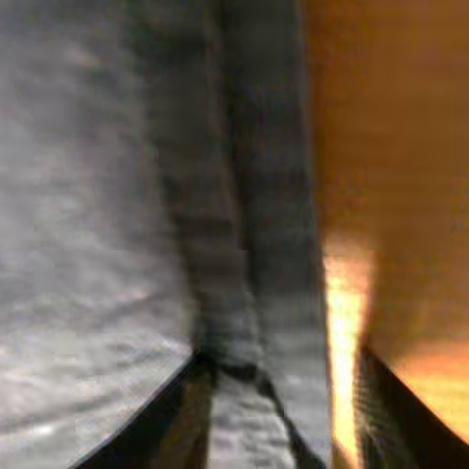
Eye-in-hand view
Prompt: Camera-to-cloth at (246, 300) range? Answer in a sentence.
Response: Its depth is about 3.4 in.

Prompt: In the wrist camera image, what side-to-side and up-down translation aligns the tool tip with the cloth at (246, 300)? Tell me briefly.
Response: Just 0.3 in left and 0.9 in up.

